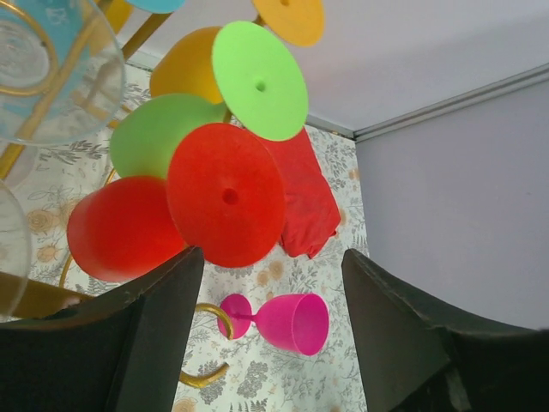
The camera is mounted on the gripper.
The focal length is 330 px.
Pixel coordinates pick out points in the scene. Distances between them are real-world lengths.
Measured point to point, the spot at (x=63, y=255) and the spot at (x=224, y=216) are 33.7 cm apart.
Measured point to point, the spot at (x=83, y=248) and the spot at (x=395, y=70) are 65.9 cm apart.
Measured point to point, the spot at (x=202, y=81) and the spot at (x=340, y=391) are 72.8 cm apart.
